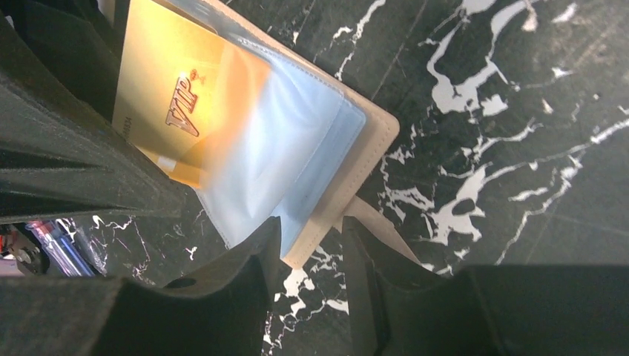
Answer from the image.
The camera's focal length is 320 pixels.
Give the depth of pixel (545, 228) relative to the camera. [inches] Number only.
4.7
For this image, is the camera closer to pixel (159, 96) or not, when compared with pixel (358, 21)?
no
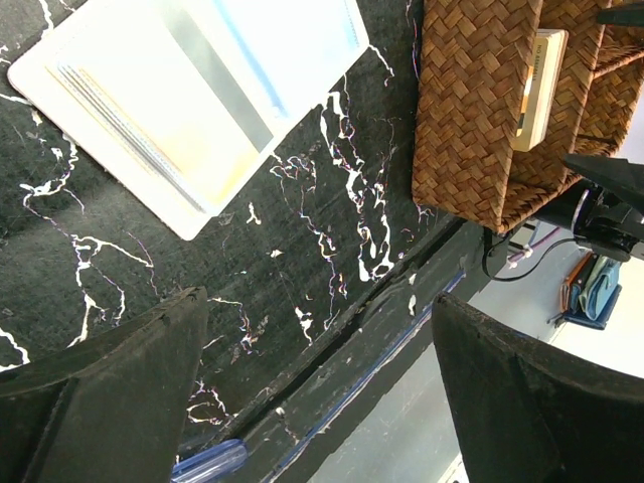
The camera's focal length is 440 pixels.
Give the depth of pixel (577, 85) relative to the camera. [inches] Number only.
12.8
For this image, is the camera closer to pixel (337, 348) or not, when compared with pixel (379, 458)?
yes
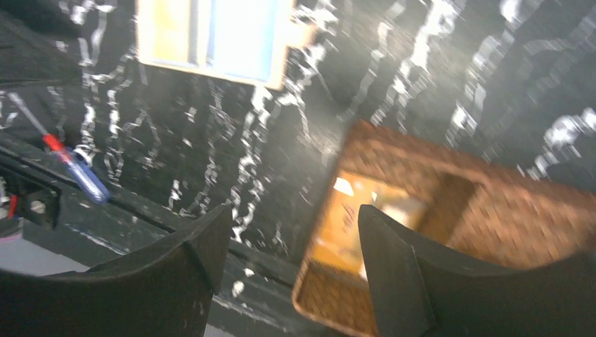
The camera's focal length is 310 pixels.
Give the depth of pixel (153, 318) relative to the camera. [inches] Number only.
2.7
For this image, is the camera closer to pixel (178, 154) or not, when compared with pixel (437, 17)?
no
